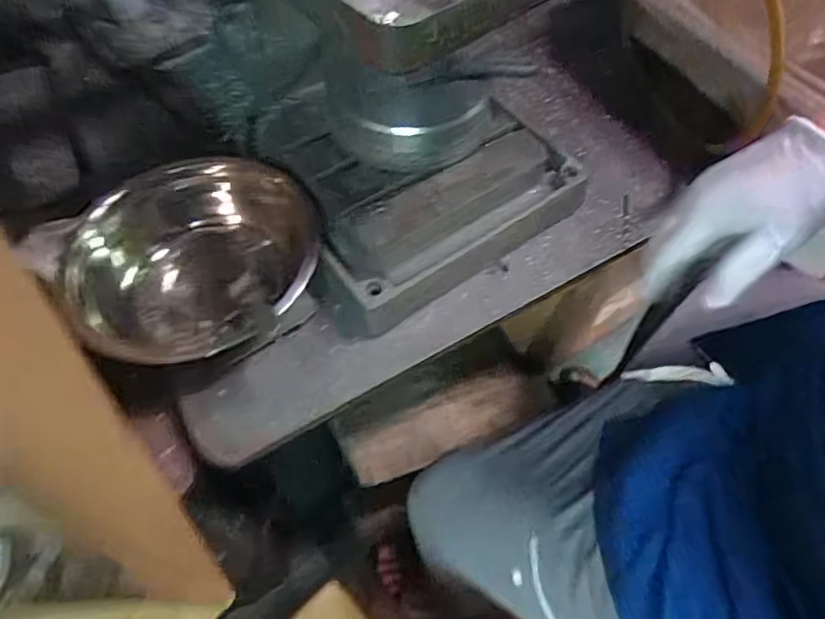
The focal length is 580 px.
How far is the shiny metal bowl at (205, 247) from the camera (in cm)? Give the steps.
Edges: (59, 260), (318, 260)
Real size ≈ 26.1 cm
Size in the image = 318 - 59 = 259 px
Depth = focal length × real size / size in the image = 580 × 26.1 / 259 = 58.4 cm
